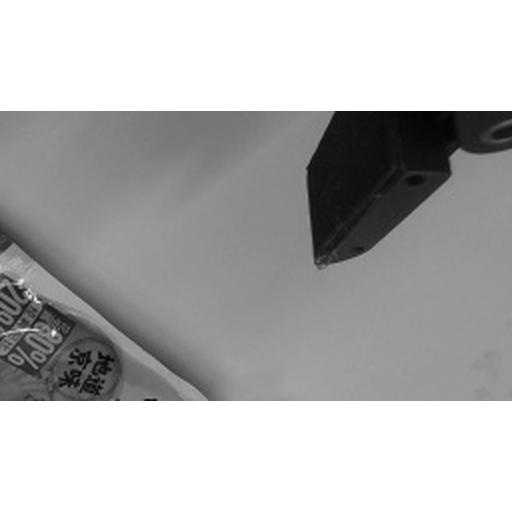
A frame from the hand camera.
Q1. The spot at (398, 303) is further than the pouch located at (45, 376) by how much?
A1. 0.046 m.

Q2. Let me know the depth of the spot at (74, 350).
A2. 0.138 m.

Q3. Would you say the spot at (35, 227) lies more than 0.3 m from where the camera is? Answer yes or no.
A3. No.

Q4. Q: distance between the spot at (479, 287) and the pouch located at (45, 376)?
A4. 0.169 m.

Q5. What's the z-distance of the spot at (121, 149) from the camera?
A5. 0.126 m.

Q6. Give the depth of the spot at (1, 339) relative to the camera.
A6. 0.127 m.

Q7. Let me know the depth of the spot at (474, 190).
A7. 0.165 m.

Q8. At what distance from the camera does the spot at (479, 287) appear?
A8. 0.187 m.

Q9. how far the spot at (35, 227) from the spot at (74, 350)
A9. 0.043 m.

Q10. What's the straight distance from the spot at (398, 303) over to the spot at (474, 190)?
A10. 0.049 m.

